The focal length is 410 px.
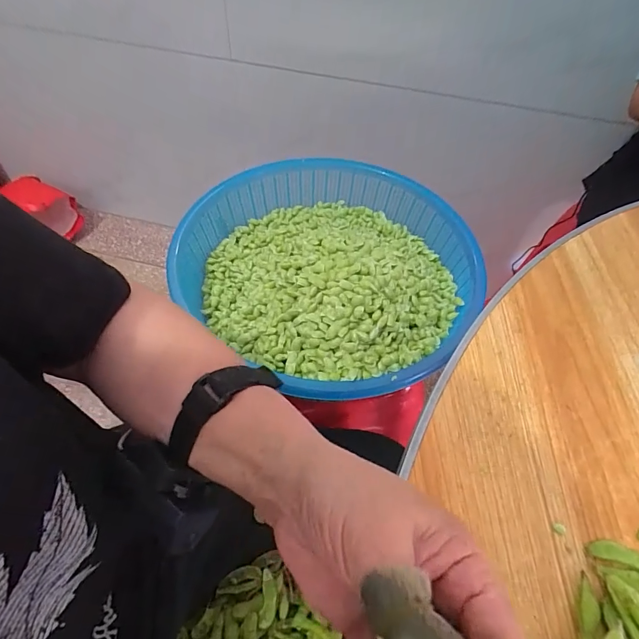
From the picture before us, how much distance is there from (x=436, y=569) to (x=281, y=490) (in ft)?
0.255

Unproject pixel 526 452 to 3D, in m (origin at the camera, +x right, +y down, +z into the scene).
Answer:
(0.141, 0.090, 0.278)

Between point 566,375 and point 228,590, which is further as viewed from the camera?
point 228,590

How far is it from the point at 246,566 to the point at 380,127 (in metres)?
1.059

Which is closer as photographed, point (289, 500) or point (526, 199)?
point (289, 500)

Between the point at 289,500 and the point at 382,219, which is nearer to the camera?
the point at 289,500

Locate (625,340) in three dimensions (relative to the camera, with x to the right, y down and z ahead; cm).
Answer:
(24.9, 1.7, 33.3)

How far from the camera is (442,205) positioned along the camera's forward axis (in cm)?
61.7

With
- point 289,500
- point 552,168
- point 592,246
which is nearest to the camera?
point 289,500

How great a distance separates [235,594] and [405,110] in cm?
104.2

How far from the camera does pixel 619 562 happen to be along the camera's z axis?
0.238 meters

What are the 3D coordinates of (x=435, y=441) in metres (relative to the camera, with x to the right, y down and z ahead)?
(0.079, 0.084, 0.281)

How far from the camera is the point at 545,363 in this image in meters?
0.321

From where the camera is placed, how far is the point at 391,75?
0.860 meters

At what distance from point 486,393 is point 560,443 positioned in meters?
0.057

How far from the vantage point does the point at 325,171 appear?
25.89 inches

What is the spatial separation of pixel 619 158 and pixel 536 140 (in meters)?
0.375

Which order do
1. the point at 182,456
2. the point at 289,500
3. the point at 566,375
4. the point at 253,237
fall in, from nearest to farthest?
the point at 289,500
the point at 182,456
the point at 566,375
the point at 253,237

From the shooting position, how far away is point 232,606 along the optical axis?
41.2 centimetres

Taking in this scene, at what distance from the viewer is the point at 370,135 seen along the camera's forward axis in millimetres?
1149

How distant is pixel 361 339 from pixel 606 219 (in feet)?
0.924

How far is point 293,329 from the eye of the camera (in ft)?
1.564

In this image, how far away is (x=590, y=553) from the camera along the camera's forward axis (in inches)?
9.58
